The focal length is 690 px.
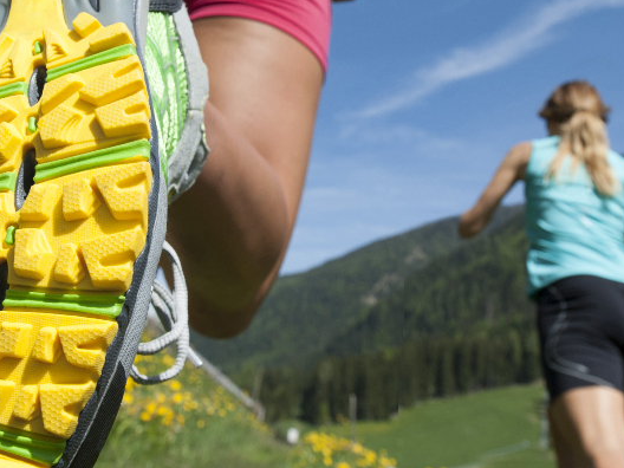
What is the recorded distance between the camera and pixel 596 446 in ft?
7.84

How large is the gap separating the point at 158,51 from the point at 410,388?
30134 millimetres

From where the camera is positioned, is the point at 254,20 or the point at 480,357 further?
the point at 480,357

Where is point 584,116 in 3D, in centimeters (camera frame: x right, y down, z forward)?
(126, -56, 321)

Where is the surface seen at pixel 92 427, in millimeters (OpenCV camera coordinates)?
(-220, 188, 716)

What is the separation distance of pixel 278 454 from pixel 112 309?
17.4ft

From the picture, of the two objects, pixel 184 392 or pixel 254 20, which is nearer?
pixel 254 20

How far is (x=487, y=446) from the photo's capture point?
4244 centimetres

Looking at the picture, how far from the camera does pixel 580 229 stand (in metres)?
2.92

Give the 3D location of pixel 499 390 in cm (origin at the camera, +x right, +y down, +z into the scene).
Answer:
(1407, 1145, 5516)

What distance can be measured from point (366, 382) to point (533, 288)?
27.7m

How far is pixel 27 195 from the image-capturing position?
2.59 ft

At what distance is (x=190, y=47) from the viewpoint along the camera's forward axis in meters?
1.03

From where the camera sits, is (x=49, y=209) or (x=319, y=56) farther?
(x=319, y=56)

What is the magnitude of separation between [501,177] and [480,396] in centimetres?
5079

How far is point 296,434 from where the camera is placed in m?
6.92

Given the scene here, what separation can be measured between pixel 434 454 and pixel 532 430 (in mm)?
16068

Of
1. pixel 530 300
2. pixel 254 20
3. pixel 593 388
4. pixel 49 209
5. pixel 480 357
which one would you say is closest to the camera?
pixel 49 209

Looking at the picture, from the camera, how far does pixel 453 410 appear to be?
46788 mm

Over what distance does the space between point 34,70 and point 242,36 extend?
535mm

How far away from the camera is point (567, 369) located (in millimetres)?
2586

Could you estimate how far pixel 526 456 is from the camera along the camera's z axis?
41473 millimetres

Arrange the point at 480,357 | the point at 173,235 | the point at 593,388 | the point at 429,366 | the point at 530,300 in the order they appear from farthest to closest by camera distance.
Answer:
the point at 480,357 → the point at 429,366 → the point at 530,300 → the point at 593,388 → the point at 173,235
